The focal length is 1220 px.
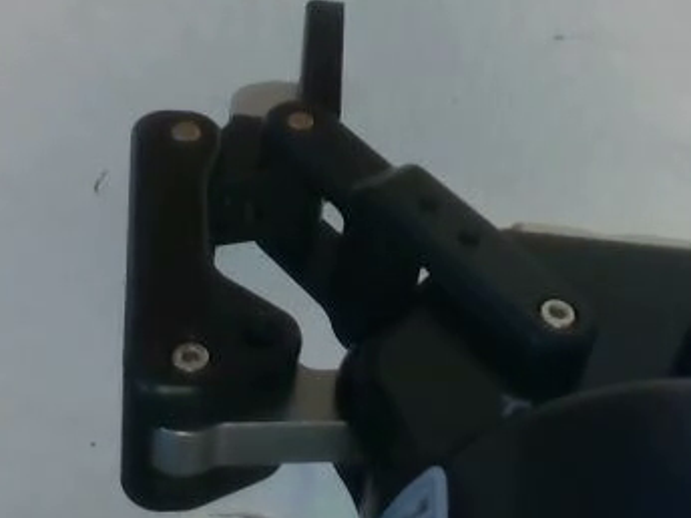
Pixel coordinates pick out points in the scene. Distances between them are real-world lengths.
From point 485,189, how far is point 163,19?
0.168 m

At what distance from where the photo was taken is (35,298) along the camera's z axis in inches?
25.43

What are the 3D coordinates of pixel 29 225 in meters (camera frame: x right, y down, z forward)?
(-0.154, -0.016, 0.607)

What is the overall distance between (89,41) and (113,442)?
292mm

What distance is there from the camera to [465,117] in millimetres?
544

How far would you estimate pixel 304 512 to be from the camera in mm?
754

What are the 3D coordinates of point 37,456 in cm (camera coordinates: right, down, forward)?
(-18.4, 11.8, 74.8)

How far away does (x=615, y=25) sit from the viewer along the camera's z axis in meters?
0.505

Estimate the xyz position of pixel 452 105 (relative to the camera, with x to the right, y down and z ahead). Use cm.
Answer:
(4.8, -6.8, 53.9)

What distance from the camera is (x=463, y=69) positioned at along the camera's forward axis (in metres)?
0.525

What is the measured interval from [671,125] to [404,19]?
0.132m

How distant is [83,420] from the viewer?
2.359 feet

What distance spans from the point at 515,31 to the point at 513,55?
0.012 metres

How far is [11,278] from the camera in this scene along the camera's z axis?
0.635 metres

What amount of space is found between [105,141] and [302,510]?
0.959 feet

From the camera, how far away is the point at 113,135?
0.563m

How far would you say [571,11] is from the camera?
50.1 centimetres
